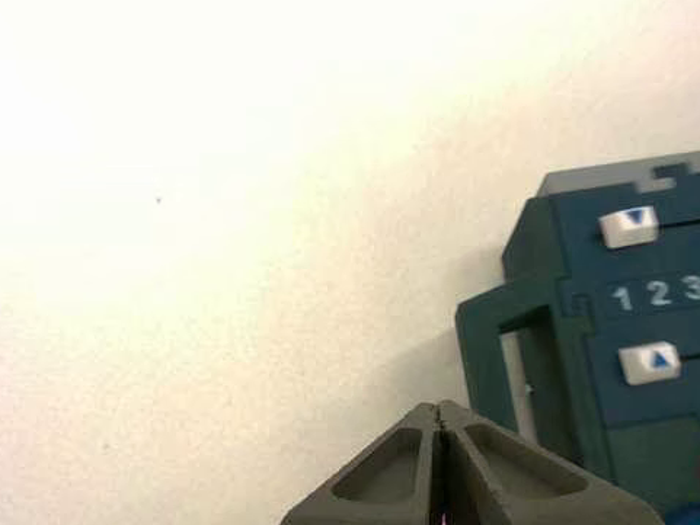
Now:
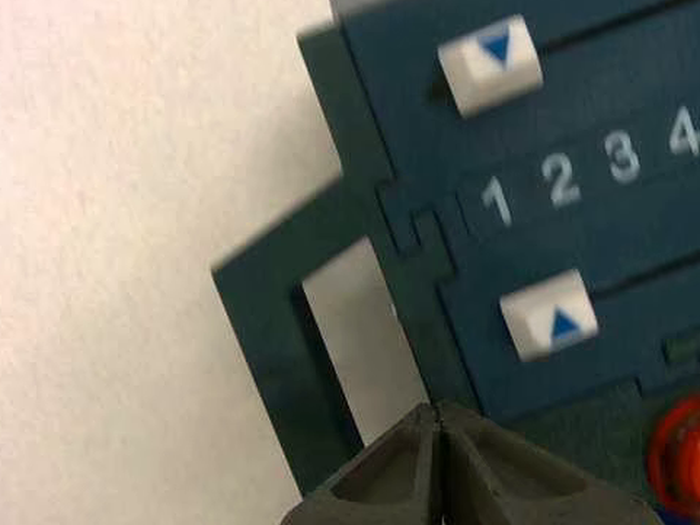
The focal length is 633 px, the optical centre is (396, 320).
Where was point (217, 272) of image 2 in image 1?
[458, 306]
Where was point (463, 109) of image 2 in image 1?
[611, 246]
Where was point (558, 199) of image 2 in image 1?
[657, 304]
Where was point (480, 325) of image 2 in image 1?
[606, 362]
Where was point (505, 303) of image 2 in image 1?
[622, 352]
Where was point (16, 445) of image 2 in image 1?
[241, 434]
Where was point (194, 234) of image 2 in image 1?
[399, 318]
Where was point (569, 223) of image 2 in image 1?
[663, 317]
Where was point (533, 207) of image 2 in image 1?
[643, 305]
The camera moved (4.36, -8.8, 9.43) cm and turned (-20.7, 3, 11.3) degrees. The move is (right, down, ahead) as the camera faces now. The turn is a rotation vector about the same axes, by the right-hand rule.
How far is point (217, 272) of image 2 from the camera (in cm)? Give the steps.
In image 1: (458, 306)
Lens distortion: small
Without the rotation = (458, 306) rotated by (20.7, -3, -11.3) degrees = (400, 57)
Shift in y = 57 - 272 = -215 px
Pixels from centre = 57 - 320 = -263 px
Depth = (focal length · move down - pixels from centre · move ahead) / shift = (633 · (-8.8) - (-263) · 9.43) / (-215) = (-5570.4 - (-2480.09)) / (-215) = -3090.31 / (-215) = 14.4 cm
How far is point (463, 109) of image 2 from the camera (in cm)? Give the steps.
In image 1: (611, 246)
Lens distortion: small
Without the rotation = (611, 246) rotated by (20.7, -3, -11.3) degrees = (555, -47)
Shift in y = -47 - 109 = -156 px
Pixels from centre = -47 - 320 = -367 px
Depth = (focal length · move down - pixels from centre · move ahead) / shift = (633 · (-8.8) - (-367) · 9.43) / (-156) = (-5570.4 - (-3460.81)) / (-156) = -2109.59 / (-156) = 13.5 cm
